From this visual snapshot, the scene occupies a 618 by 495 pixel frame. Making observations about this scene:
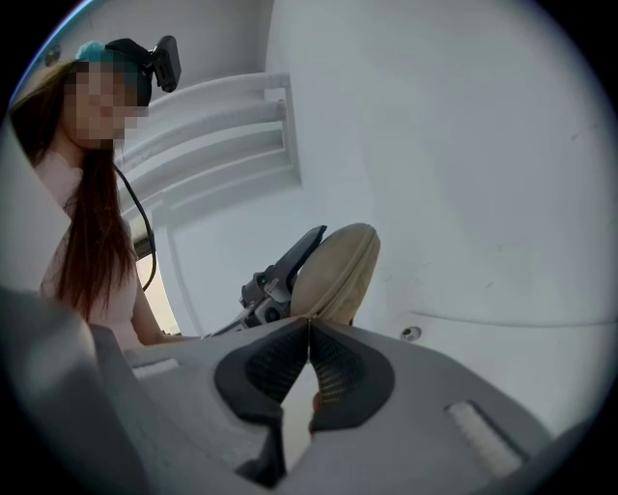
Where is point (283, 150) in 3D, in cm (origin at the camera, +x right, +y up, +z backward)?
(-22.2, 80.8, -109.3)

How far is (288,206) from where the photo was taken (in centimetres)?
100.3

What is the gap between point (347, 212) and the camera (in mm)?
661

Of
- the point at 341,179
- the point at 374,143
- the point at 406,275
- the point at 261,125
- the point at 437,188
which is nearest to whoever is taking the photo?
the point at 437,188

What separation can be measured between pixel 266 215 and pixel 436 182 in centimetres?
91.7

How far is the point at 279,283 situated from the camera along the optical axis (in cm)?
16.9

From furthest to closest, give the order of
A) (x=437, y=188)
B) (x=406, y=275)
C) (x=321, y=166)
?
(x=321, y=166) → (x=406, y=275) → (x=437, y=188)

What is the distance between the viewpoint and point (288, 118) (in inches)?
31.70

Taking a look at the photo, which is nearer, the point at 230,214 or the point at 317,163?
the point at 317,163

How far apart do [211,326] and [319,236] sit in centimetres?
100.7

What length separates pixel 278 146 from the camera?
108.5 cm

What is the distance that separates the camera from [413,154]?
11.49 inches

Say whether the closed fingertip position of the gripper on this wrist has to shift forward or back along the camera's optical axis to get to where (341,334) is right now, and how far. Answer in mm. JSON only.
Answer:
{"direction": "back", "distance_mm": 25}

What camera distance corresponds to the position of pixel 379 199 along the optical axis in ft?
1.52

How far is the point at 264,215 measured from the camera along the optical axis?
95.8cm

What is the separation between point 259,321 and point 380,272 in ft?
1.87

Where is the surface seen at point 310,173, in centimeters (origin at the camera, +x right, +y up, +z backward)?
(0.4, 45.0, -85.0)

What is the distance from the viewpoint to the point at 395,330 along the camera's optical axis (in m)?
0.45

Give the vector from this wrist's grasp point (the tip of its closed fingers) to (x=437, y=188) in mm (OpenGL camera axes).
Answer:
(316, 193, -165)

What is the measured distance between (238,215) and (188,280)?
1.785ft

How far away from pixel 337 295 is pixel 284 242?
2.795 ft

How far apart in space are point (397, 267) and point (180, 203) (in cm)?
137.3

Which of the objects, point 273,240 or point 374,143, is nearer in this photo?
point 374,143

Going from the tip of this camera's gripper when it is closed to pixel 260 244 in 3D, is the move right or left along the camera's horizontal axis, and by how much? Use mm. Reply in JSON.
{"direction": "left", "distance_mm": 314}

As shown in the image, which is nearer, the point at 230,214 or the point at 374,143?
the point at 374,143

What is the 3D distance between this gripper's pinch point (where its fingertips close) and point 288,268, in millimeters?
70

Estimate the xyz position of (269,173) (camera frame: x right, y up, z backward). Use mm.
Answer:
(-305, 555, -1029)
